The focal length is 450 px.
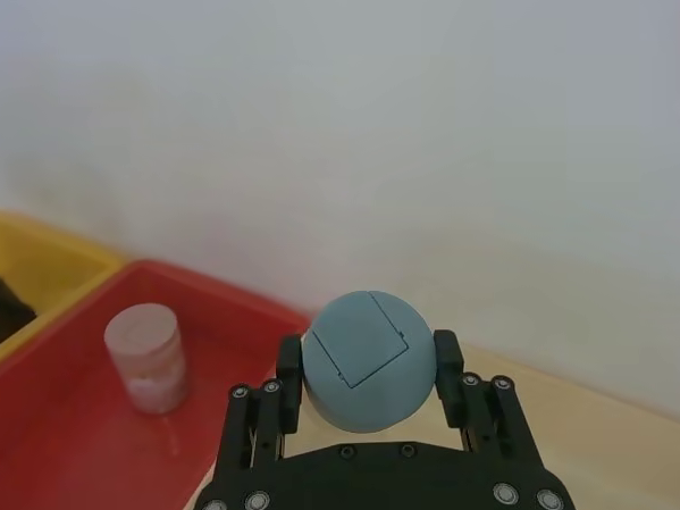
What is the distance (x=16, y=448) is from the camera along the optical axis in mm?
331

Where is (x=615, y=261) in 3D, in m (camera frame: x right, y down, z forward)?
(0.169, 0.004, 0.267)

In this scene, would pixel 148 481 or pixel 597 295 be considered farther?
pixel 148 481

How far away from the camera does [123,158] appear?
366 mm

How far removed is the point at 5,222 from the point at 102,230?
9.6 centimetres

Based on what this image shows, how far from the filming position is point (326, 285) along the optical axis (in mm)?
368

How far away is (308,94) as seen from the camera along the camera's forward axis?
27.9 centimetres

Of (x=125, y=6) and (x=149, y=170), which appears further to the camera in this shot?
(x=149, y=170)

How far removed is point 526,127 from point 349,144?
107 mm

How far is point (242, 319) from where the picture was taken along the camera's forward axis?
384 mm

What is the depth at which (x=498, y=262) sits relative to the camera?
299 millimetres

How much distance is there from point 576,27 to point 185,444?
369 mm

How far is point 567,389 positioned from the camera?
318mm

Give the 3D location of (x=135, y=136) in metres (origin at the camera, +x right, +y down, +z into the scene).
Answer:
(-0.159, -0.092, 0.349)

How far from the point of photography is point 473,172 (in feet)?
0.882

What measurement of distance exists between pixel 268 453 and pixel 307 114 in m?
0.217

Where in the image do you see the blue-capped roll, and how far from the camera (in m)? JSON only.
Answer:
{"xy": [364, 364], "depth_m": 0.162}

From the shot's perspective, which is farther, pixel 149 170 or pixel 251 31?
pixel 149 170
